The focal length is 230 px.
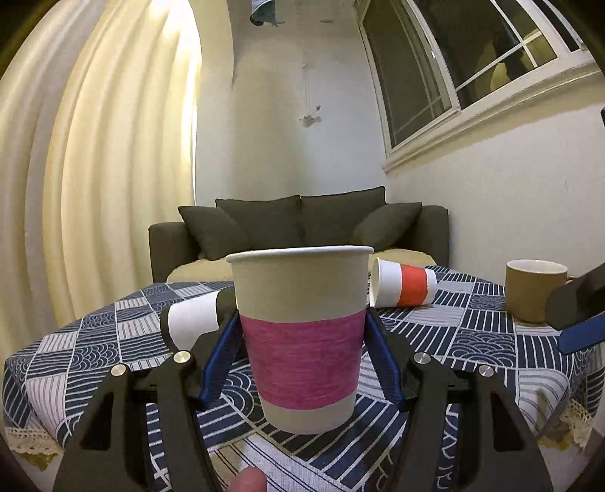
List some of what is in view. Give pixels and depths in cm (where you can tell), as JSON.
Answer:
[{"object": "patterned tablecloth", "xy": [473, 341], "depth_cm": 18.3}, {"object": "pink band", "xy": [301, 337]}, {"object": "dark sofa", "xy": [299, 227], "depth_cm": 139.0}]

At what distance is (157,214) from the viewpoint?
1.183 meters

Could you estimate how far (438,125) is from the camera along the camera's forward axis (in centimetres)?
81.5

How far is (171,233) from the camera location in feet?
2.996

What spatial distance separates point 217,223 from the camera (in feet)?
3.631

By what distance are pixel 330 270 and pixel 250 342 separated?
0.049 m

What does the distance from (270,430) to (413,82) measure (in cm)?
144.0

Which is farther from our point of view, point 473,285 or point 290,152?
point 290,152

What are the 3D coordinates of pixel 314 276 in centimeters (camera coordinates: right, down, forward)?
(0.4, 0.8, 8.3)

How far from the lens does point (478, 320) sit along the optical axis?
226 millimetres

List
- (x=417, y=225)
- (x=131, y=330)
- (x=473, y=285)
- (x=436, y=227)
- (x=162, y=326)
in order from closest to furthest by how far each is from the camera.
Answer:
1. (x=162, y=326)
2. (x=131, y=330)
3. (x=473, y=285)
4. (x=436, y=227)
5. (x=417, y=225)

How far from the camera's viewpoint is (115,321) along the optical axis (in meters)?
0.278

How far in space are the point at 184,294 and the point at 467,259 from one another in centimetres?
96.8

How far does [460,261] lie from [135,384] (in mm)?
1045

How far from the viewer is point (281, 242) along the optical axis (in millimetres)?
1350

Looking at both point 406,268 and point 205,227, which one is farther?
point 205,227

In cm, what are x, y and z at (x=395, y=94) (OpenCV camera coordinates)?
(57.5, -100.2, 113.7)

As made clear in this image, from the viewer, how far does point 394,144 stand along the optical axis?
4.355 ft
